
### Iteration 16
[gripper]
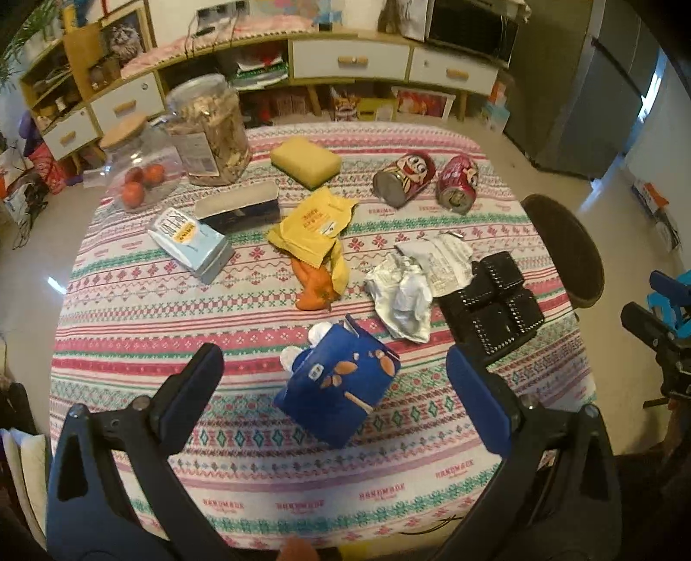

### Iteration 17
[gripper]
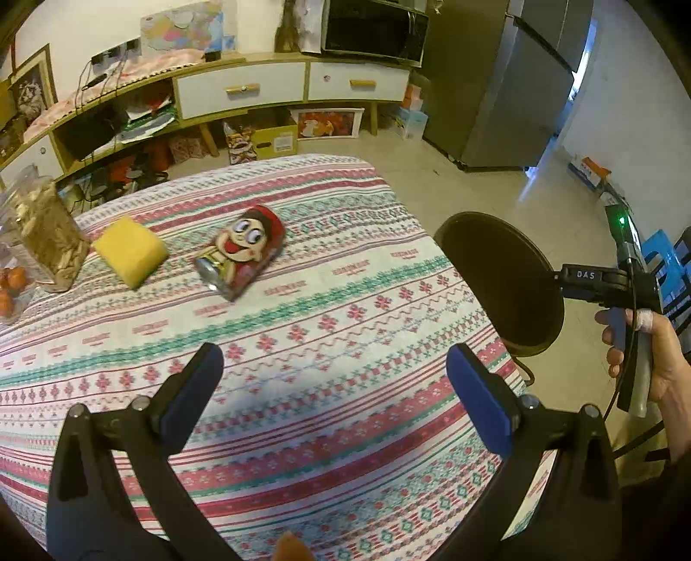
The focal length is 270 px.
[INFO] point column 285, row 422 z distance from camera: 17.5 centimetres
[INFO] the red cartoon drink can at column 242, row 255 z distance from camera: 21.5 centimetres
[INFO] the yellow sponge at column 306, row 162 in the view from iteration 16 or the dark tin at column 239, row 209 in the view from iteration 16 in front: the dark tin
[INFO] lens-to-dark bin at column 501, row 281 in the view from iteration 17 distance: 46.1 centimetres
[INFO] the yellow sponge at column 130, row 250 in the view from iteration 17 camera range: 21.5 centimetres
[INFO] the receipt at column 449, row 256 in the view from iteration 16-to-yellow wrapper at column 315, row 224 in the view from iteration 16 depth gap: 4.7 centimetres
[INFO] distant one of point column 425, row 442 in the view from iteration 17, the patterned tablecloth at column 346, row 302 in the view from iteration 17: the patterned tablecloth at column 346, row 302 in the view from iteration 17
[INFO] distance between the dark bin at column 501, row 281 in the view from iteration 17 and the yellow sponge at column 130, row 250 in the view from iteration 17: 60.4 centimetres
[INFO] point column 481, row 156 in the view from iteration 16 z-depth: 43.1 centimetres
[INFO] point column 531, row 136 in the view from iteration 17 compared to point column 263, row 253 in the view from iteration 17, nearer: point column 263, row 253 in the view from iteration 17
